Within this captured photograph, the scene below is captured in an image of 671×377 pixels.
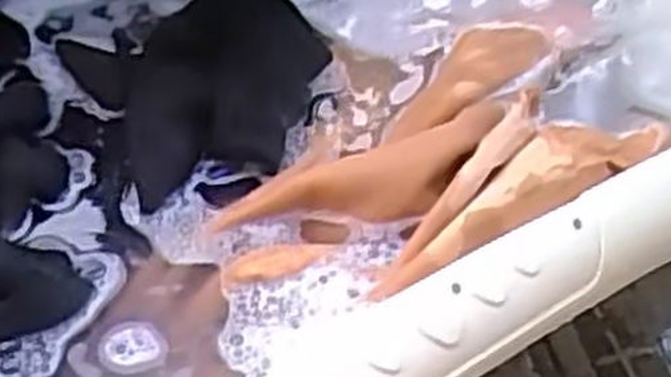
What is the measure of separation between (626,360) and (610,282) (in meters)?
0.222

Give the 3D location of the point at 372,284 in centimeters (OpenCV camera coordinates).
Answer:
(1.9, 4.9, 53.9)

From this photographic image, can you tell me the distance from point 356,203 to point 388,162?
29 millimetres

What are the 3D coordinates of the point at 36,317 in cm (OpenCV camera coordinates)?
(-14.3, 6.2, 51.9)

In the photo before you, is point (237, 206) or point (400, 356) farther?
point (237, 206)

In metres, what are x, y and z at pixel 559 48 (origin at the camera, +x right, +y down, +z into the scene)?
(0.143, -0.089, 0.669)

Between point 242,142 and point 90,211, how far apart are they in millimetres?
89

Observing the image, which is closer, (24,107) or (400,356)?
(400,356)

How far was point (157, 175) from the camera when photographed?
58.9 centimetres

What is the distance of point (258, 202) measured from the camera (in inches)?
22.50

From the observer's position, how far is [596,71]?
0.657 metres

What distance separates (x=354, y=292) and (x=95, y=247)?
0.451 ft

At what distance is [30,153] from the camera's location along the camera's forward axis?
58.9 centimetres

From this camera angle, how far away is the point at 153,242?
569 mm

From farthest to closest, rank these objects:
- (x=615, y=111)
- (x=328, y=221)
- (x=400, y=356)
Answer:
(x=615, y=111), (x=328, y=221), (x=400, y=356)

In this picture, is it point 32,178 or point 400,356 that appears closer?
point 400,356

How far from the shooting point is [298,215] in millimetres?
567

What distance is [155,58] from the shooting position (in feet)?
2.068

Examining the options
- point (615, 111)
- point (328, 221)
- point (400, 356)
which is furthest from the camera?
point (615, 111)

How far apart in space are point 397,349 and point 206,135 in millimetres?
166

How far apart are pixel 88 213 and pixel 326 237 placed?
0.127 m

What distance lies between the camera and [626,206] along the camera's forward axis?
570mm

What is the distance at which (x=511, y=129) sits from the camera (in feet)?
1.892
